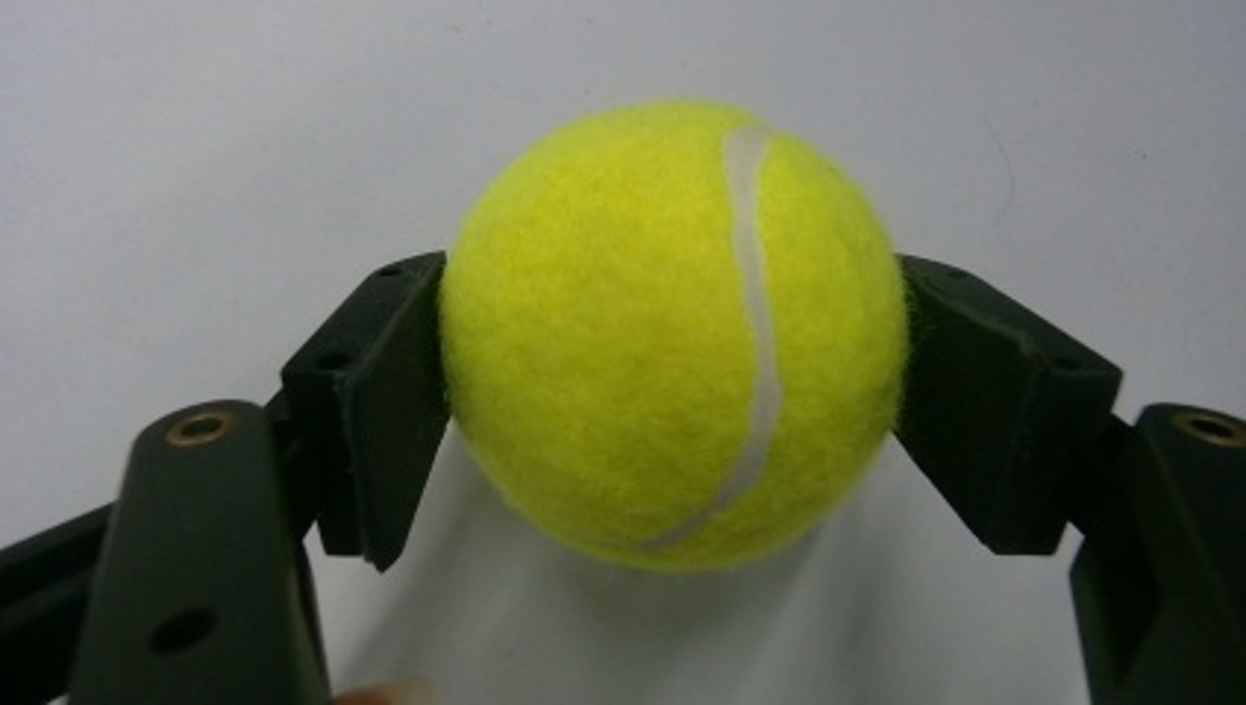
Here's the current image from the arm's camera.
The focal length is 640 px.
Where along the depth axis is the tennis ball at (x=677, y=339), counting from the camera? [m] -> 0.073
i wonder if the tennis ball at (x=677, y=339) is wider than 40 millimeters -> yes
